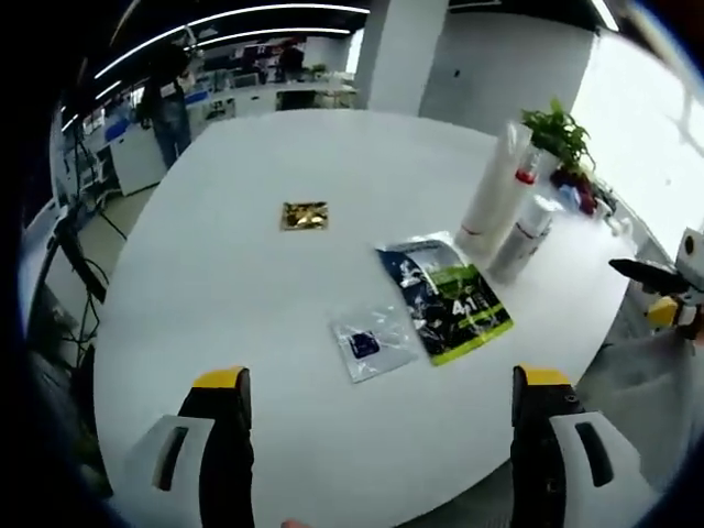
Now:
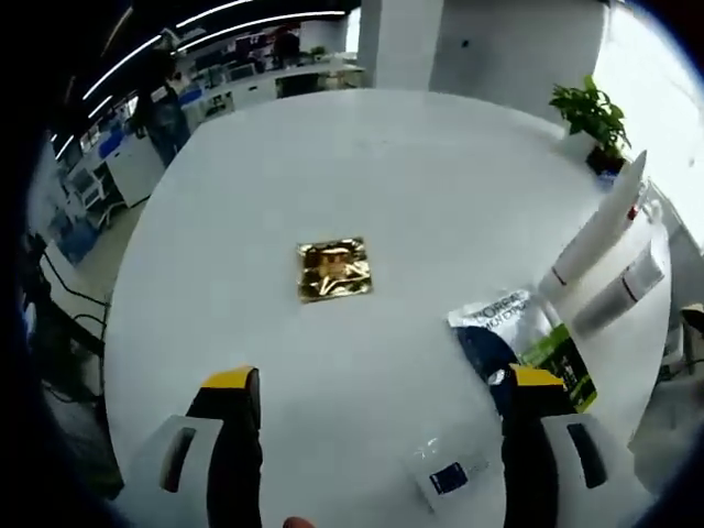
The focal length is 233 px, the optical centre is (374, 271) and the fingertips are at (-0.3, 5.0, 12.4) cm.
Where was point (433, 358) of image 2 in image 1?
[360, 265]
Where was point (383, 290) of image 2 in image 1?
[334, 228]
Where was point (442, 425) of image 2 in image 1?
[362, 304]
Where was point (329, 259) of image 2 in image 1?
[303, 209]
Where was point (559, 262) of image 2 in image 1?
[465, 216]
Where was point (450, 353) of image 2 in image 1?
[372, 264]
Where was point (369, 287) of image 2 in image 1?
[325, 225]
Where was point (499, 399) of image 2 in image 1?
[409, 296]
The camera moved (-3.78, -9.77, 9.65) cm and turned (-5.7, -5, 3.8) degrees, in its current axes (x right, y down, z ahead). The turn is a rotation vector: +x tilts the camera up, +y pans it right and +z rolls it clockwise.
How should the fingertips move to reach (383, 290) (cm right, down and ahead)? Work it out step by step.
Same point in image 1: (334, 228)
Lens distortion: small
Corrected for the turn = (334, 228) rotated by (5.7, 5, -3.8) degrees = (350, 206)
Disparity in y = 206 − 290 = -84 px
Pixels from centre = 206 − 271 = -65 px
Depth = (focal length × move down − pixels from centre × move ahead) / disparity = (233 × (-9.77) − (-65) × 9.65) / (-84) = (-2276.41 − (-627.25)) / (-84) = -1649.16 / (-84) = 19.6 cm
Right of the camera = (x − centre x) × depth / focal length = (383 − 374) × 19.6 / 233 = 0.8 cm
Down from the camera = (y − centre y) × depth / focal length = (290 − 271) × 19.6 / 233 = 1.6 cm
From the fingertips = (right, down, depth) − fingertips = (0.8, 1.6, 19.6) − (-0.3, 5.0, 12.4) = (1.1, -3.4, 7.2) cm
Between the fingers? no
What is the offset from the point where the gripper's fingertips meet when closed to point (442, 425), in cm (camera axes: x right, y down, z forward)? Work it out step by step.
Same point in image 1: (362, 304)
Lens distortion: too large to triangulate
Depth by eye ≈ 13.1 cm
Right of the camera ≈ 4.7 cm
Down from the camera ≈ 10.7 cm
From the fingertips = (right, down, depth) − fingertips = (4.7, 10.7, 13.1) − (-0.3, 5.0, 12.4) = (5.0, 5.7, 0.7) cm
Between the fingers? no
